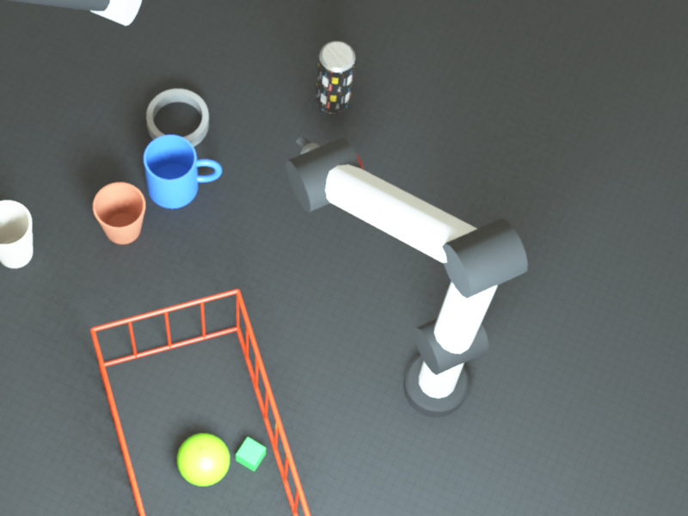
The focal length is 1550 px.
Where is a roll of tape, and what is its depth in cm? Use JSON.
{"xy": [183, 98], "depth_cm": 240.1}
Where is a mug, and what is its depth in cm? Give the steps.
Pixel: (175, 171)
Edge pixels: (151, 142), (195, 193)
Span in the image = sqrt((195 - 151)**2 + (193 - 142)**2) = 67 px
True span ~ 10.3 cm
Distance from the camera = focal length * true span / span in the image = 1550 * 10.3 / 67 = 238.3 cm
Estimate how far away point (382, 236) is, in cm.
234.0
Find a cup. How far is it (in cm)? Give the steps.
Pixel: (119, 211)
Edge pixels: (107, 186), (137, 236)
Span in the image = sqrt((137 - 107)**2 + (236 - 186)**2) = 58 px
True span ~ 8.5 cm
Distance from the camera = focal length * true span / span in the image = 1550 * 8.5 / 58 = 227.2 cm
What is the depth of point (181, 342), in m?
2.245
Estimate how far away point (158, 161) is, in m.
2.341
